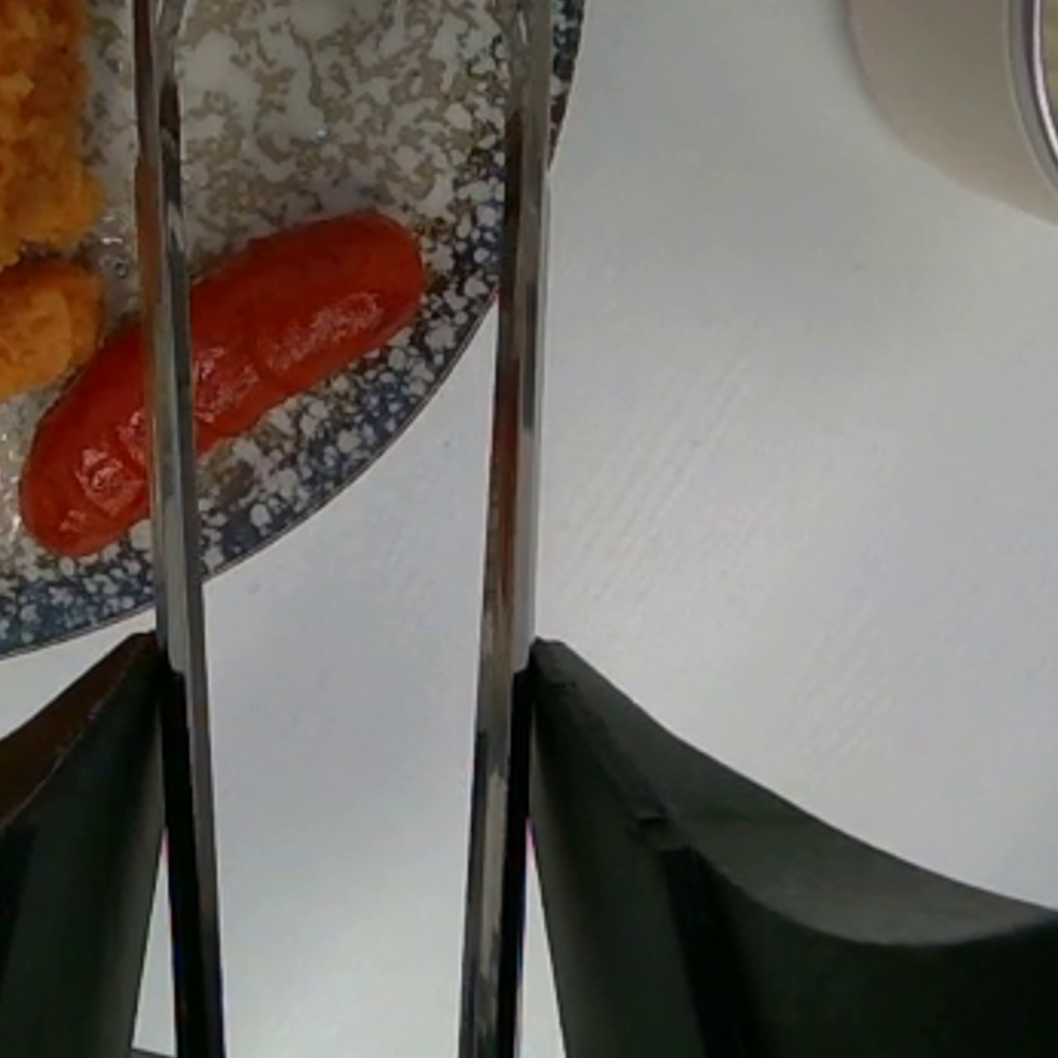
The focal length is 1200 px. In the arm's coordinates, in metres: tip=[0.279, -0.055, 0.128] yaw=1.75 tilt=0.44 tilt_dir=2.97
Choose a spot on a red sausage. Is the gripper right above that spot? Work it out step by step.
Red sausage: pixel (313, 295)
Spot straight below the gripper: (284, 418)
Gap right in the picture ≈ 0.006 m
Gap up in the picture ≈ 0.025 m
Picture right, in the arm's axes = (cos(yaw), sin(yaw)) = (cos(1.75), sin(1.75)) = (-0.178, 0.984)
Picture up, in the arm's axes = (-sin(yaw), cos(yaw)) = (-0.984, -0.178)
Move = gap right × picture right + gap up × picture up = 0.006 × (-0.178, 0.984) + 0.025 × (-0.984, -0.178) = (-0.026, 0.001) m
New position = tip + move = (0.279, -0.055) + (-0.026, 0.001) = (0.253, -0.054) m
Distance to move = √((-0.026)² + 0.001²) = 0.026 m
Lined up (within 0.02 m)? 0.026 ≥ 0.02, so no
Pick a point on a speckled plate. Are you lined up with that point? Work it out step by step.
Speckled plate: pixel (340, 87)
Spot straight below the gripper: (284, 418)
Gap right in the picture ≈ 0.013 m
Gap up in the picture ≈ 0.058 m
Picture right, in the arm's axes = (cos(yaw), sin(yaw)) = (cos(1.75), sin(1.75)) = (-0.178, 0.984)
Picture up, in the arm's axes = (-sin(yaw), cos(yaw)) = (-0.984, -0.178)
Move = gap right × picture right + gap up × picture up = 0.013 × (-0.178, 0.984) + 0.058 × (-0.984, -0.178) = (-0.059, 0.002) m
New position = tip + move = (0.279, -0.055) + (-0.059, 0.002) = (0.220, -0.053) m
Distance to move = √((-0.059)² + 0.002²) = 0.059 m
Lined up (within 0.02 m)? 0.059 ≥ 0.02, so no
